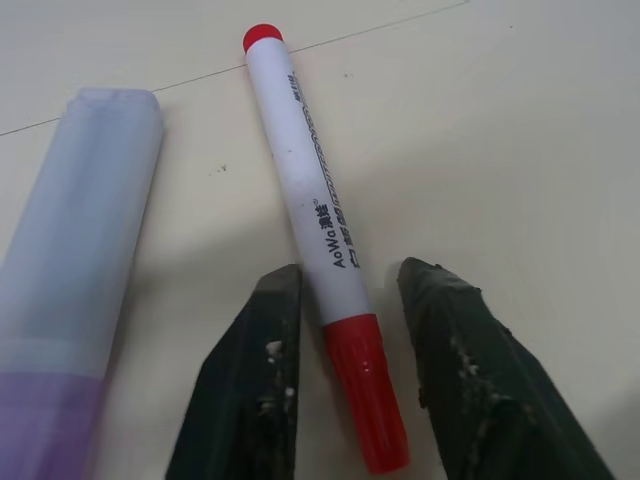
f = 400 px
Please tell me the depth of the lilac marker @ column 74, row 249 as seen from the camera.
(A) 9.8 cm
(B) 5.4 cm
(A) 9.8 cm
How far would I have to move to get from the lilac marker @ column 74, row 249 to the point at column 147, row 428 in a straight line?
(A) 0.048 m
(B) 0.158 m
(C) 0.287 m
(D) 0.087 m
(A) 0.048 m
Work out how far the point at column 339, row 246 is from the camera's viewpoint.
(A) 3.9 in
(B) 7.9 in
(A) 3.9 in
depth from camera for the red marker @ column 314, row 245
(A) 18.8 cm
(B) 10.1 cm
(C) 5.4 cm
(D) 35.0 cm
(B) 10.1 cm
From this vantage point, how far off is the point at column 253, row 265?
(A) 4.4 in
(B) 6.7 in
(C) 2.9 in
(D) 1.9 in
(A) 4.4 in
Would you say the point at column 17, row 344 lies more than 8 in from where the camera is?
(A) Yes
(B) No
(B) No
